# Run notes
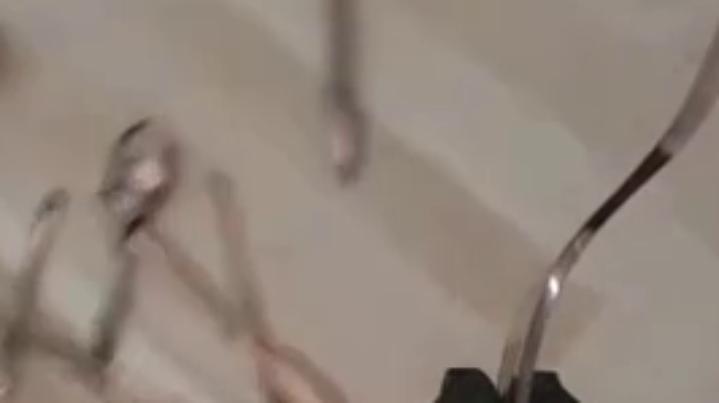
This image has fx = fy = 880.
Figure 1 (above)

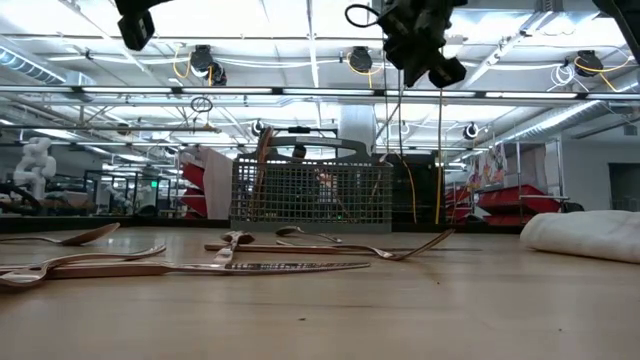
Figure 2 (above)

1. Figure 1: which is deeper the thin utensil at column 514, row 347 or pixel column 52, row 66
pixel column 52, row 66
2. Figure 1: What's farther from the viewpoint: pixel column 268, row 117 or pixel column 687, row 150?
pixel column 268, row 117
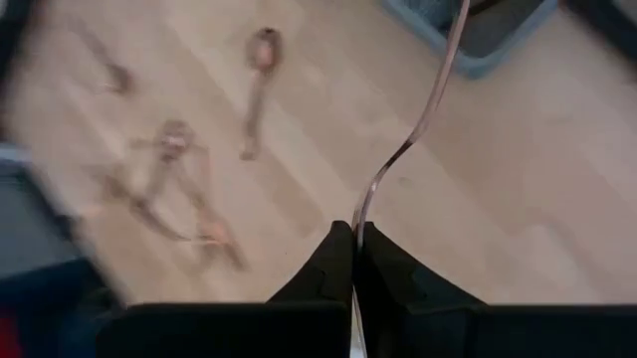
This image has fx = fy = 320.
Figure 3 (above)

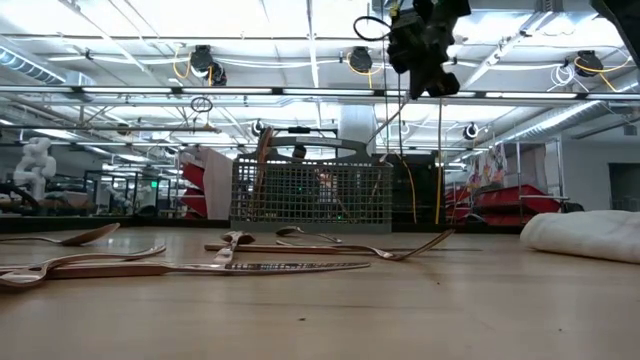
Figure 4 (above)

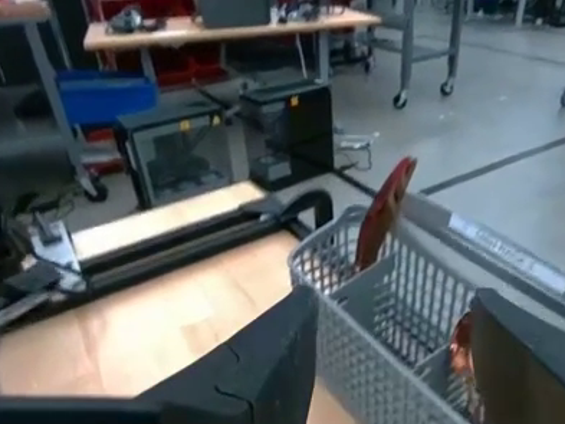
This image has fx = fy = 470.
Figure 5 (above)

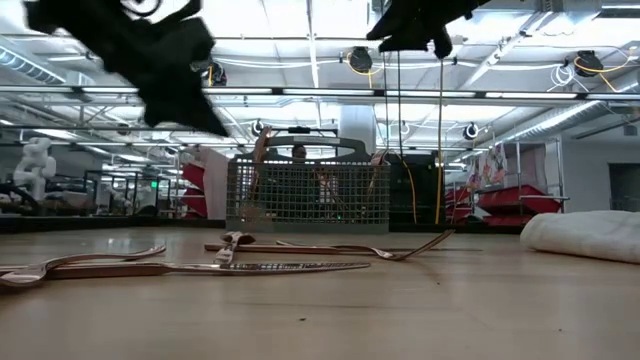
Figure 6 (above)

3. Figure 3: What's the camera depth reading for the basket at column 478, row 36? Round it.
0.29 m
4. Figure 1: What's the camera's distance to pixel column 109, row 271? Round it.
0.52 m
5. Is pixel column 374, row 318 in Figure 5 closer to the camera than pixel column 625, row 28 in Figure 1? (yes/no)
no
